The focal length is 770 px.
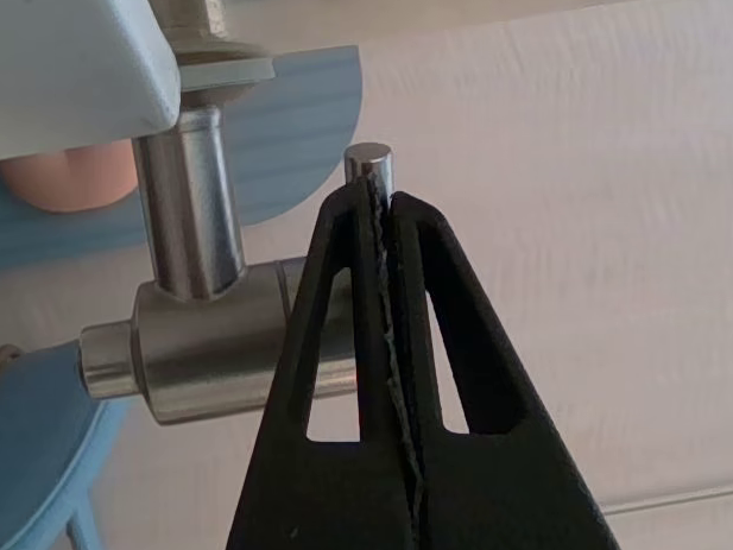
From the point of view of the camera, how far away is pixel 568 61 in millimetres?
1152

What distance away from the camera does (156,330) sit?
0.130 meters

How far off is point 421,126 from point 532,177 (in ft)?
0.615

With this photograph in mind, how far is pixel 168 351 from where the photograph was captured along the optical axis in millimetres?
129

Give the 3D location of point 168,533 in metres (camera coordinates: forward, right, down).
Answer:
(1.350, -0.348, 0.449)

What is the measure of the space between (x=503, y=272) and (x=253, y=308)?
111.7 centimetres

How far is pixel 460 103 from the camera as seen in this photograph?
1.156m

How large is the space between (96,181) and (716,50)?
0.947 meters

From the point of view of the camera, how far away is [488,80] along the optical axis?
3.773 feet

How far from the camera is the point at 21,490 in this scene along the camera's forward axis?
0.698 metres

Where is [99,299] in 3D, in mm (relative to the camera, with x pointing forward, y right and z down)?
(1251, -441, 40)

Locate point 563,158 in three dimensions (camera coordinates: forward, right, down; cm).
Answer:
(119.1, 29.3, -17.8)

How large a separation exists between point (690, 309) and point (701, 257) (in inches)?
3.35

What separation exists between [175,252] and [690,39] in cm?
119.5

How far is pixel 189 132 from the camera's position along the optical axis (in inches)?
5.14

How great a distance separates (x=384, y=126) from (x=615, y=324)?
0.485m

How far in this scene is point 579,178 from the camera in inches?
47.27

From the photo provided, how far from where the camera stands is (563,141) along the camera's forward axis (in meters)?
1.183
